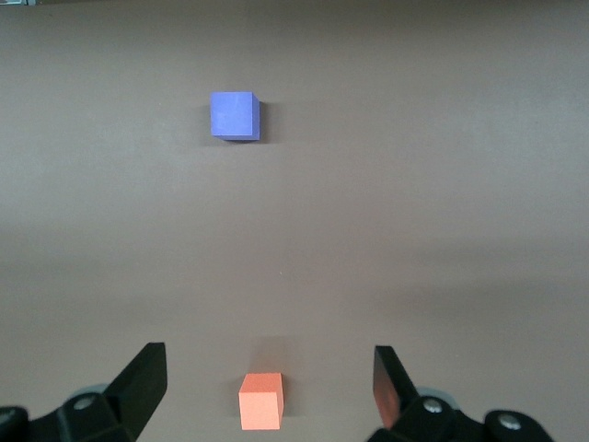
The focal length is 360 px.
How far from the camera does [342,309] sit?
0.590m

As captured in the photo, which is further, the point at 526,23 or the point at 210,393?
the point at 210,393

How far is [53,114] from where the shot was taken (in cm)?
58.1

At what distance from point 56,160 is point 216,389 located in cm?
47.7

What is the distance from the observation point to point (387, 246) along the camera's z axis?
57.2cm

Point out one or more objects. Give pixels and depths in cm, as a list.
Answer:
- orange block (259, 401): 55.6 cm

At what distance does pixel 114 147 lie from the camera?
1.905ft

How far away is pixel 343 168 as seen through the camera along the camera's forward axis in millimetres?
561

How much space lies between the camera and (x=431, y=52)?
1.745ft

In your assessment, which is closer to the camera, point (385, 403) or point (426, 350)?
point (385, 403)

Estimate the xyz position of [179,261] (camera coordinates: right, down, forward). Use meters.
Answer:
(-0.196, 0.066, 0.598)

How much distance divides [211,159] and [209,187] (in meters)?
0.045

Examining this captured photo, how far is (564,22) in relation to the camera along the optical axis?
51.5cm

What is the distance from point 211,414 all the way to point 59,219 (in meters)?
0.431

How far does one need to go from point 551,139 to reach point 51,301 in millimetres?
867

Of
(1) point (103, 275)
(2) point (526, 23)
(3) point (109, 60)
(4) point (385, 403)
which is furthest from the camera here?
(1) point (103, 275)

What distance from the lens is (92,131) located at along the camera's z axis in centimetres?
58.0

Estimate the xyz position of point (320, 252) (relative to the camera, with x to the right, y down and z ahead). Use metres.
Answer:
(0.039, 0.049, 0.580)
